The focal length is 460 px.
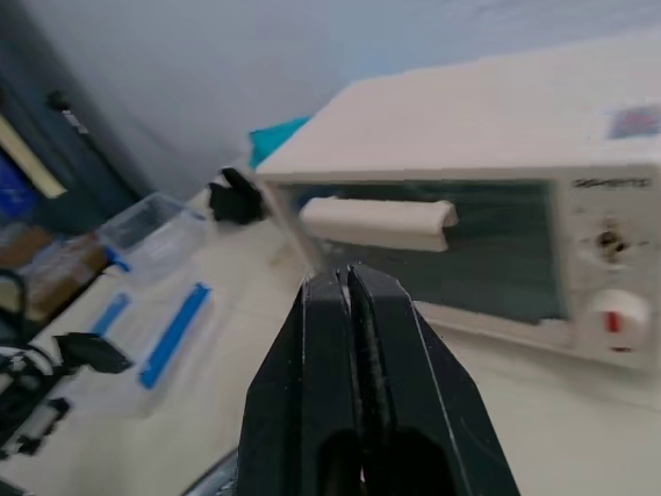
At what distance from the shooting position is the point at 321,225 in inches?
14.86

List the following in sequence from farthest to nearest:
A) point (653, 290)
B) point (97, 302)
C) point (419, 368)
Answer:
point (97, 302), point (653, 290), point (419, 368)

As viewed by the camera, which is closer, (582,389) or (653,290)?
(653,290)

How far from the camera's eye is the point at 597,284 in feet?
0.972

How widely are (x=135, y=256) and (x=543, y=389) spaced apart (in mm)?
663

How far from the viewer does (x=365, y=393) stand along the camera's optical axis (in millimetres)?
70

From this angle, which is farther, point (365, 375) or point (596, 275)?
point (596, 275)

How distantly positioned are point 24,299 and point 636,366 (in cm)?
42.7

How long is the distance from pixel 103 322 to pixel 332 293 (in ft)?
2.048

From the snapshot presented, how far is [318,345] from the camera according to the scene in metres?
0.069

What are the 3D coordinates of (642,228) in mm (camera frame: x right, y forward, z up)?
(174, 256, 11)

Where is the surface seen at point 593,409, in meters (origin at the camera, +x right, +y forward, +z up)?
(0.195, 0.341, -0.120)

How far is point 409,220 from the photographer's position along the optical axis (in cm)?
31.7

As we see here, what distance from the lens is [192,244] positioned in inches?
30.08

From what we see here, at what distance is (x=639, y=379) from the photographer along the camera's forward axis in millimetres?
343

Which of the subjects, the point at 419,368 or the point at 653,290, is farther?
the point at 653,290

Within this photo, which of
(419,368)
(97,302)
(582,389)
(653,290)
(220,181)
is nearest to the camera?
(419,368)

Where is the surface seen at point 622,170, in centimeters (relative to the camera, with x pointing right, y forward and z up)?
(15.5, 24.3, 4.1)

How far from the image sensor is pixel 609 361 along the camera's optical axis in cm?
33.5

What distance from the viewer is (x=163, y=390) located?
1.738 feet

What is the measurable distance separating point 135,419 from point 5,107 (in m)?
0.925

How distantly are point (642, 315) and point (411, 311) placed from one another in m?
0.282
